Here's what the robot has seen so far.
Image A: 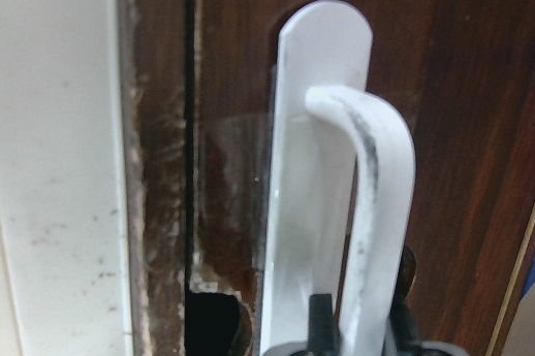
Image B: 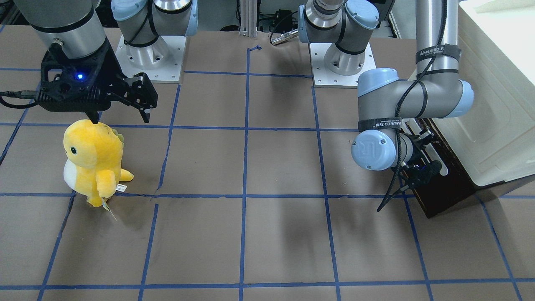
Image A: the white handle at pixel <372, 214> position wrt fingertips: right 0.1 cm, then up 4.3 cm, then back 3.5 cm
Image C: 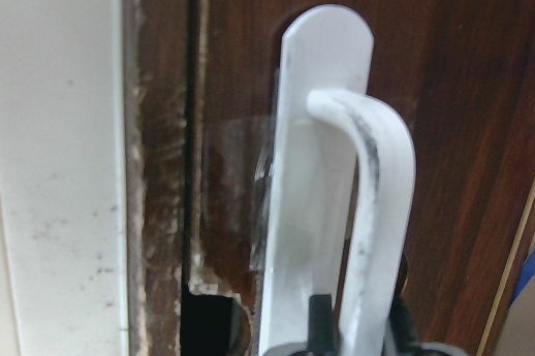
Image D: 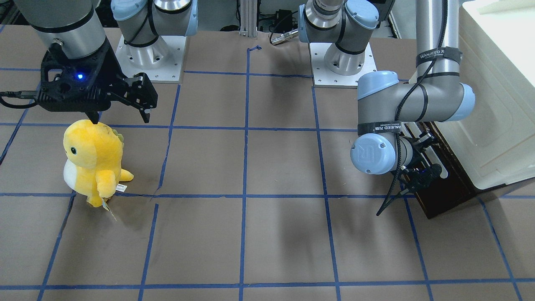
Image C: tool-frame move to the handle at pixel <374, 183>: right 0.2 cm, then up 5.1 cm, then back 3.2 cm
